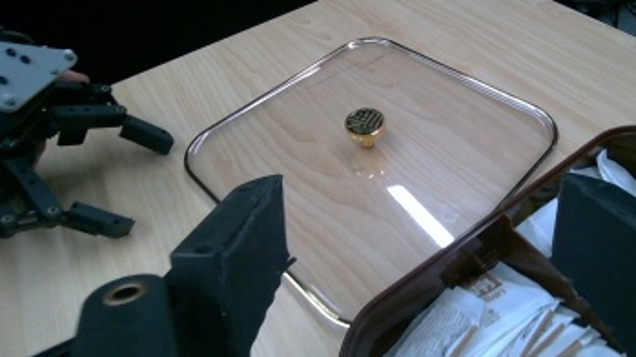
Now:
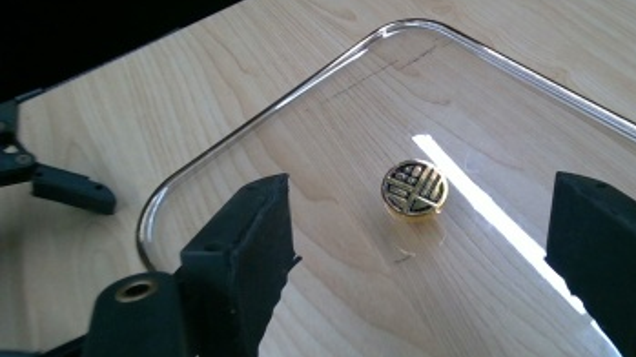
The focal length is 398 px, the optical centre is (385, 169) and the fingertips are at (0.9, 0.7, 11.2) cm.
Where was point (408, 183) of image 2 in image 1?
[360, 120]
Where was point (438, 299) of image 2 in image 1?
[379, 188]
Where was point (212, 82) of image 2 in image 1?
[230, 78]
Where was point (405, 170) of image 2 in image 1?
[359, 114]
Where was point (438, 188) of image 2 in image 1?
[379, 122]
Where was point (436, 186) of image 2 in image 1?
[378, 121]
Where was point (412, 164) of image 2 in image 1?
[364, 111]
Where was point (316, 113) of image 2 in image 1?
[303, 94]
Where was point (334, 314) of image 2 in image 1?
[315, 199]
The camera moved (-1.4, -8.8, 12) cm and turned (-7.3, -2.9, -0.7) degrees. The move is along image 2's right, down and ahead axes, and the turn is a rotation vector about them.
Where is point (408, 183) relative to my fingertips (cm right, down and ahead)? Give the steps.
In image 1: (360, 120)
Lens distortion: small
With the camera's turn undone = (360, 120) rotated by (7.3, 2.9, 0.7) degrees = (381, 67)
Shift in y = 67 - 183 = -116 px
Pixels from centre = 67 - 169 = -102 px
Depth = (focal length · move down - pixels from centre · move ahead) / shift = (398 · (-8.8) - (-102) · 12) / (-116) = (-3502.4 - (-1224)) / (-116) = -2278.4 / (-116) = 19.6 cm
Right of the camera = (x - centre x) · depth / focal length = (408 - 385) · 19.6 / 398 = 1.1 cm
Down from the camera = (y - centre y) · depth / focal length = (183 - 169) · 19.6 / 398 = 0.7 cm
From the fingertips = (right, down, depth) - fingertips = (1.1, 0.7, 19.6) - (0.9, 0.7, 11.2) = (0.2, 0.0, 8.4) cm
Would the fingertips close on that exact spot? no
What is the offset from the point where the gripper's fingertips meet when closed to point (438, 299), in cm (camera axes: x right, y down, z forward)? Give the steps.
In image 1: (379, 188)
Lens distortion: small
With the camera's turn undone = (379, 188) rotated by (7.3, 2.9, 0.7) degrees = (399, 137)
Shift in y = 137 - 299 = -162 px
Pixels from centre = 137 - 169 = -32 px
Depth = (focal length · move down - pixels from centre · move ahead) / shift = (398 · (-8.8) - (-32) · 12) / (-162) = (-3502.4 - (-384)) / (-162) = -3118.4 / (-162) = 19.2 cm
Right of the camera = (x - centre x) · depth / focal length = (438 - 385) · 19.2 / 398 = 2.6 cm
Down from the camera = (y - centre y) · depth / focal length = (299 - 169) · 19.2 / 398 = 6.3 cm
From the fingertips = (right, down, depth) - fingertips = (2.6, 6.3, 19.2) - (0.9, 0.7, 11.2) = (1.7, 5.6, 8.0) cm
Would the fingertips close on that exact spot? no
